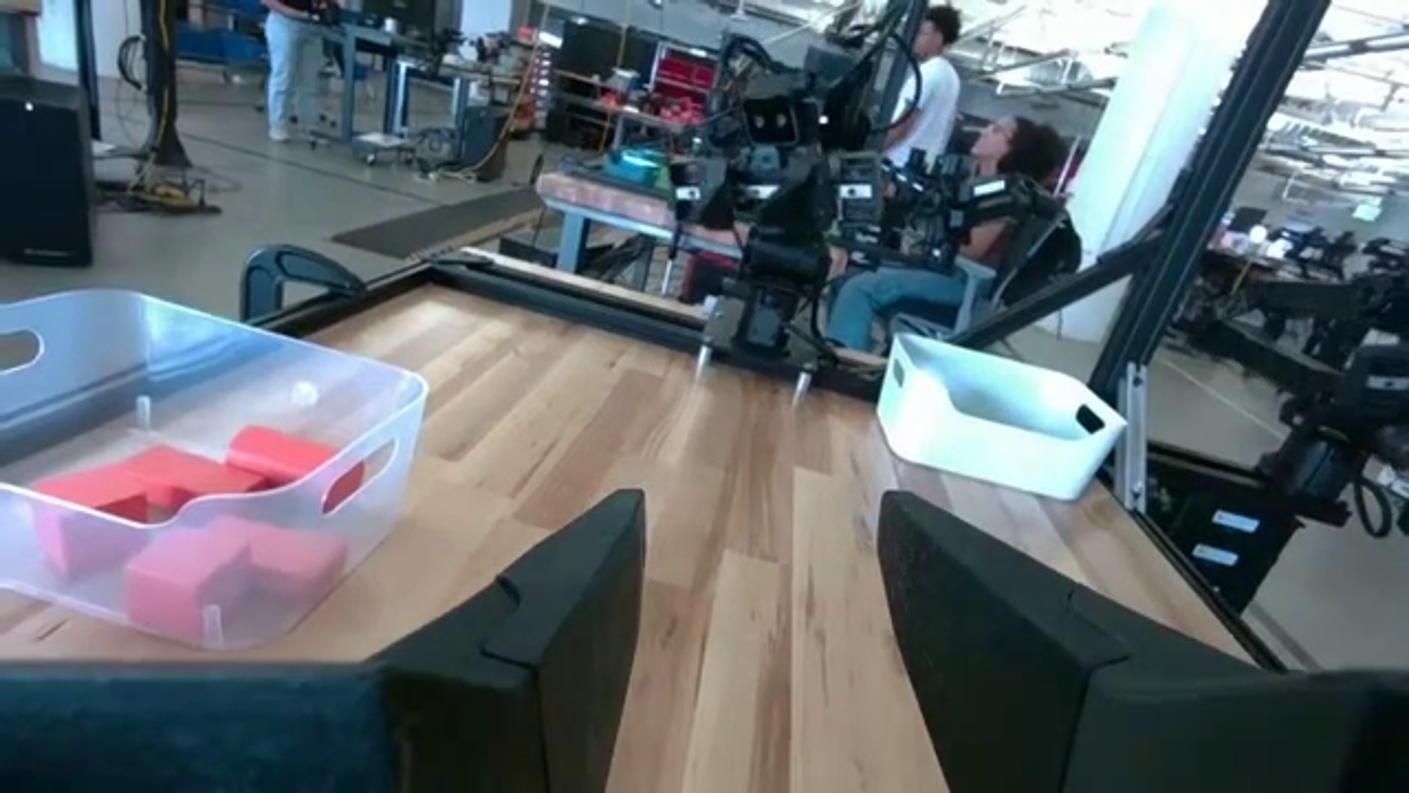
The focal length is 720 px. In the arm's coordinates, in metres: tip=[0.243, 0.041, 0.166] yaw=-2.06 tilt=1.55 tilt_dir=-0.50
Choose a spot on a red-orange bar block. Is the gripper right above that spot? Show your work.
Red-orange bar block: pixel (271, 452)
Spot straight below the gripper: below the picture
Gap right in the picture ≈ -0.211 m
Gap up in the picture ≈ 0.243 m
Picture right, in the arm's axes = (cos(yaw), sin(yaw)) = (cos(-2.06), sin(-2.06)) = (-0.470, -0.883)
Picture up, in the arm's axes = (-sin(yaw), cos(yaw)) = (0.883, -0.470)
Move = gap right * picture right + gap up * picture up = -0.211 * (-0.470, -0.883) + 0.243 * (0.883, -0.470) = (0.314, 0.072) m
Goal = tip + move = (0.243, 0.041) + (0.314, 0.072) = (0.557, 0.113) m
Distance to move = sqrt(0.314^2 + 0.072^2) = 0.322 m
Lined up (within 0.02 m)? 0.322 >= 0.02, so no
